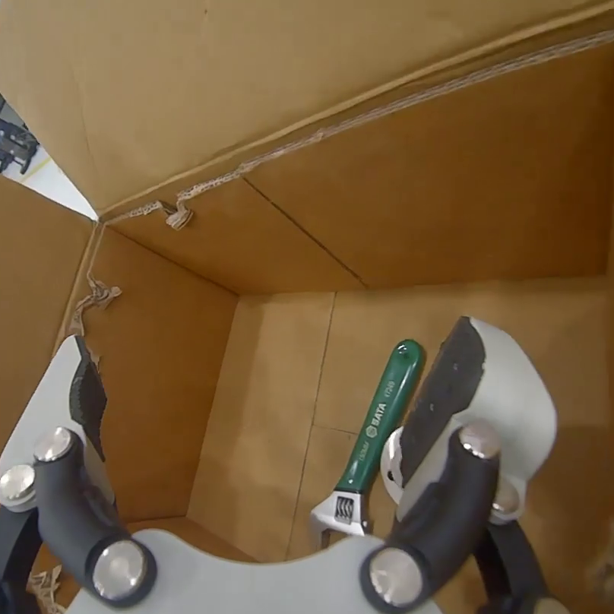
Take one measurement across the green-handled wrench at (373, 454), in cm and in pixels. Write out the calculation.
True span ≈ 12.9 cm
Edges: (336, 530), (424, 354)
Span in pixels = √((424 − 336)² + (530 − 354)²) = 197 px
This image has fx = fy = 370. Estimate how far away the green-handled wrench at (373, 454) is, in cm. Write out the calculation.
Depth = focal length × true span / span in pixels = 370 × 12.9 / 197 = 24.2 cm
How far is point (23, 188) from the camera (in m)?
0.242
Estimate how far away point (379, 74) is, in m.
0.113
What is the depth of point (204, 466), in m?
0.341
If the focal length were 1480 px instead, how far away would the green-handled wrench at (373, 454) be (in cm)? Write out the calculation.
Depth = focal length × true span / span in pixels = 1480 × 12.9 / 197 = 96.9 cm
